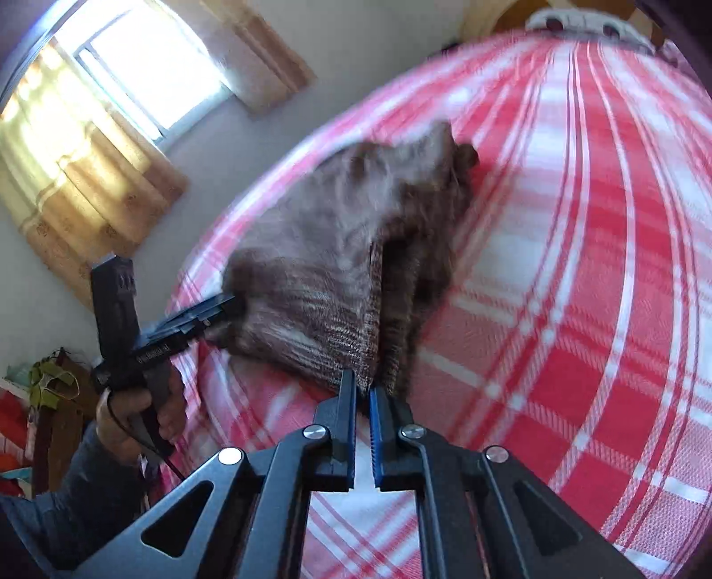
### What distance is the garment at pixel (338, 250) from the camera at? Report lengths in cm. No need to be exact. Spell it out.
Seventeen centimetres

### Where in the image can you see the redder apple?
Not in frame

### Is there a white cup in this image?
No

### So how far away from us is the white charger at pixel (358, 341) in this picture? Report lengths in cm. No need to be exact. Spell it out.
Not in view

